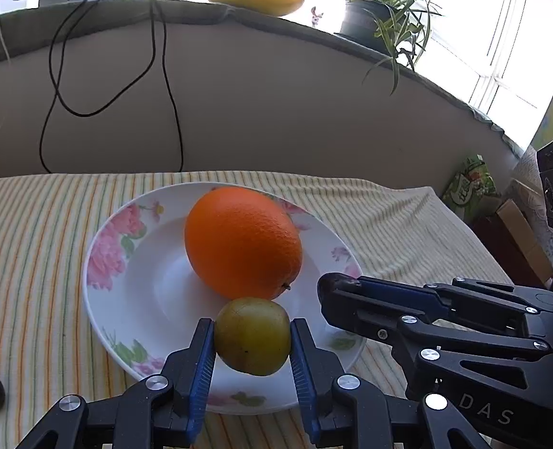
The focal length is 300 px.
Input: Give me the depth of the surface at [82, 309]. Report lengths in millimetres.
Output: Approximately 146 millimetres
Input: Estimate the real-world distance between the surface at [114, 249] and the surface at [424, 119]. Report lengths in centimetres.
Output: Approximately 67.0 centimetres
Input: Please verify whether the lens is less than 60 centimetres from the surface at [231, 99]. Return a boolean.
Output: True
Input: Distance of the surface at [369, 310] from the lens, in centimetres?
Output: Approximately 12.7 centimetres
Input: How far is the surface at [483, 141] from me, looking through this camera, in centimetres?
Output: Approximately 69.4 centimetres
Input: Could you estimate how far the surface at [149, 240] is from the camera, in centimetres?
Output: Approximately 18.4 centimetres
